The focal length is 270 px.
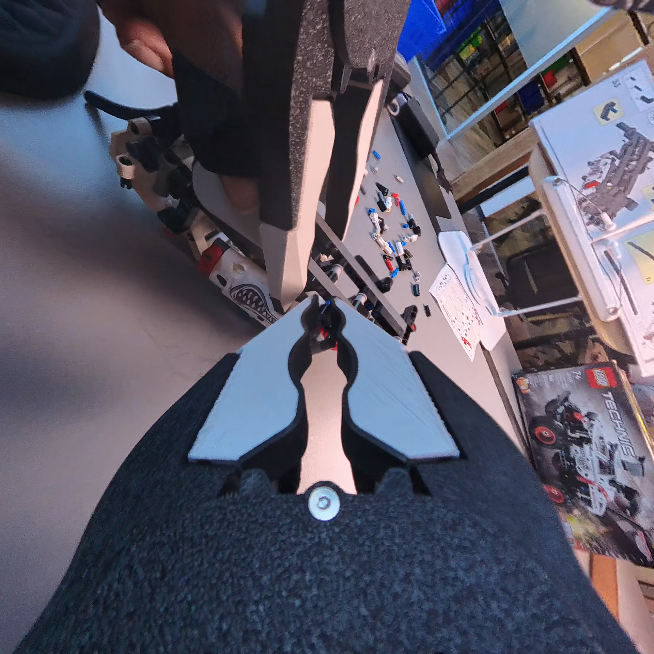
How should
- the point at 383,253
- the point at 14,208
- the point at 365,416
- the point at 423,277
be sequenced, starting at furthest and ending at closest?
the point at 423,277 > the point at 383,253 > the point at 14,208 > the point at 365,416

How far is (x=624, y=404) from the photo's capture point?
400 millimetres

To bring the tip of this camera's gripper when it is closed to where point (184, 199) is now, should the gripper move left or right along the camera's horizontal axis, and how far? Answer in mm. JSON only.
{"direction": "left", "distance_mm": 74}

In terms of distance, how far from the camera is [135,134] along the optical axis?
0.449 ft

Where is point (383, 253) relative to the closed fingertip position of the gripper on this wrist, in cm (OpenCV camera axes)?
(7.1, -7.8, 19.2)

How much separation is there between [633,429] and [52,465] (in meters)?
0.619

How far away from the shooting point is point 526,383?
0.496 m

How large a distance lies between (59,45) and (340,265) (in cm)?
19.5

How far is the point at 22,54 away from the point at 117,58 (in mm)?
68

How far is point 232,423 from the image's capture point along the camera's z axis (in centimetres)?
7.1

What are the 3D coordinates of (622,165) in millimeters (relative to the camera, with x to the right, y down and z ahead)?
(383, -209, 356)

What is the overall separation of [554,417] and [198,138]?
23.41 inches

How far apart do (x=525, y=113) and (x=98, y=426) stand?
6170 millimetres

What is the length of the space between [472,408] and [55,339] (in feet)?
0.575

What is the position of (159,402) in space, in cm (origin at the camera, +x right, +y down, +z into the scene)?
(-9.0, 4.1, 14.7)

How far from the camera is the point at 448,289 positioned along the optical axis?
430 mm

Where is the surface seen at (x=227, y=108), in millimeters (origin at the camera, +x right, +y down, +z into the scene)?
(-31, -69, 86)

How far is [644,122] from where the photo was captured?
347mm

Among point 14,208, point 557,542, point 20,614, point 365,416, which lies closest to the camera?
point 557,542

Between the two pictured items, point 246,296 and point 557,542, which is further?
point 246,296

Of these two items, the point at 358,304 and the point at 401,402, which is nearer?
the point at 401,402

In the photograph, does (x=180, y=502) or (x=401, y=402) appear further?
(x=401, y=402)

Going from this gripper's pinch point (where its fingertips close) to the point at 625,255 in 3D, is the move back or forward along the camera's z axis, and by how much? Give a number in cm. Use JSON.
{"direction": "forward", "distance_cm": 20.9}

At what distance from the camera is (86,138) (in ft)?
0.529

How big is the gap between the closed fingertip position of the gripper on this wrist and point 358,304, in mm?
25

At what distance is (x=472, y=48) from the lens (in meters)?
3.540

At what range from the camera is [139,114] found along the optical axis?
171 millimetres
